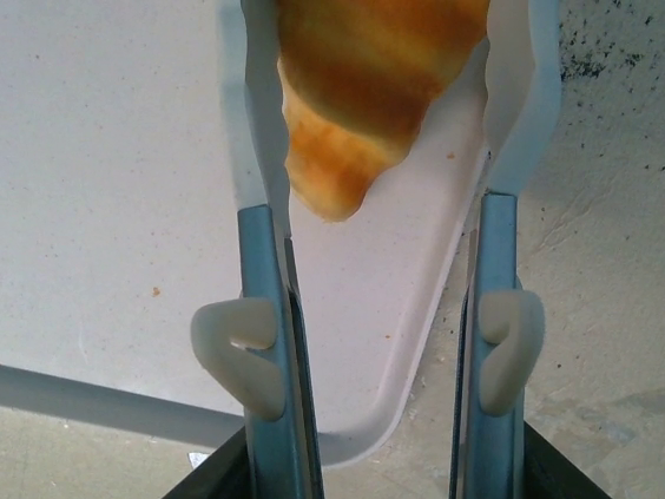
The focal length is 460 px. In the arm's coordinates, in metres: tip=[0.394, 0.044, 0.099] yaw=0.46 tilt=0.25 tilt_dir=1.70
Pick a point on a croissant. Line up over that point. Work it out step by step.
Croissant: pixel (366, 65)
Where the gripper would land: (366, 310)
Offset right in the picture ≈ 0.001 m
Offset up in the picture ≈ 0.081 m
Picture right, in the arm's axes = (cos(yaw), sin(yaw)) = (cos(0.46), sin(0.46)) = (0.896, 0.444)
Picture up, in the arm's axes = (-sin(yaw), cos(yaw)) = (-0.444, 0.896)
Move = offset right × picture right + offset up × picture up = 0.001 × (0.896, 0.444) + 0.081 × (-0.444, 0.896) = (-0.035, 0.073) m
Goal = tip + move = (0.394, 0.044) + (-0.035, 0.073) = (0.359, 0.117) m
Distance to move = √((-0.035)² + 0.073²) = 0.081 m
Lined up before the move (within 0.02 m)? 0.081 ≥ 0.02, so no
